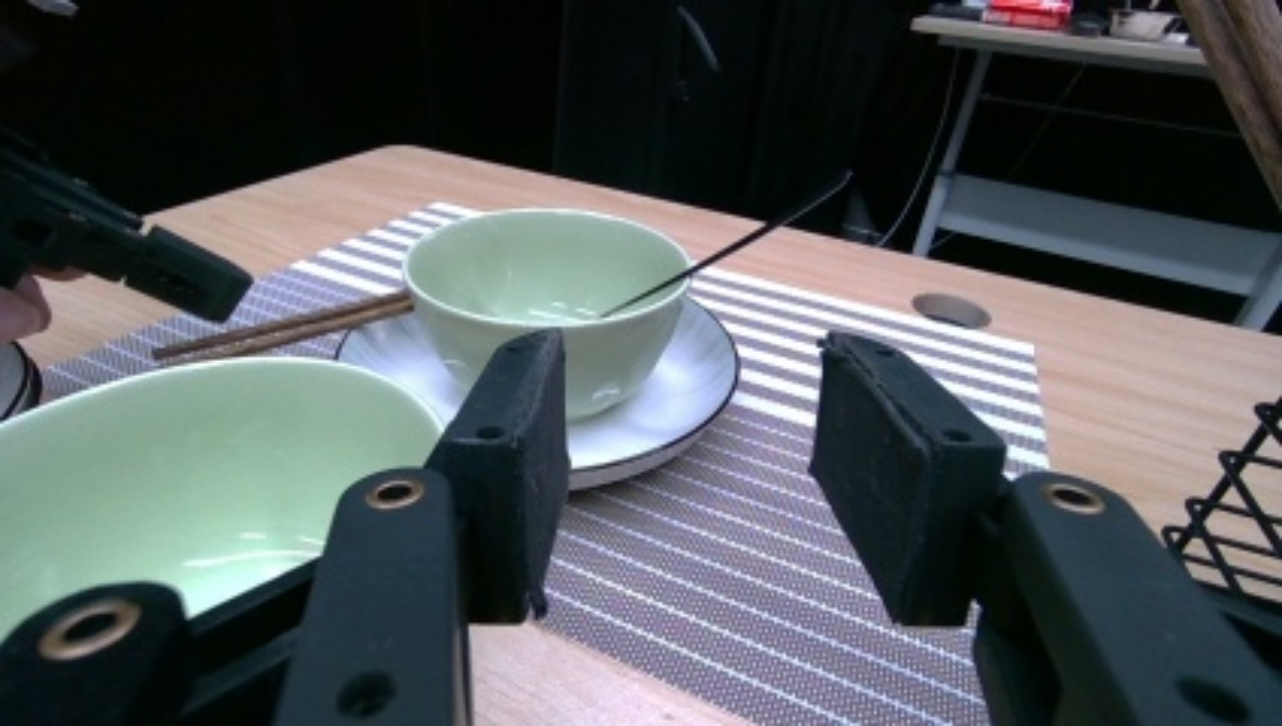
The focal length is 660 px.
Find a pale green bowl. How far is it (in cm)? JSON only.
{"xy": [518, 270], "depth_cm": 33.4}
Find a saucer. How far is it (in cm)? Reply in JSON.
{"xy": [642, 431], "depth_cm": 29.1}
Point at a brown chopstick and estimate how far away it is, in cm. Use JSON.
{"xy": [255, 340], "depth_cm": 29.2}
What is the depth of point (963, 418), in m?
0.077
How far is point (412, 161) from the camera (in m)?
0.628
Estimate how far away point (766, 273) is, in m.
0.461
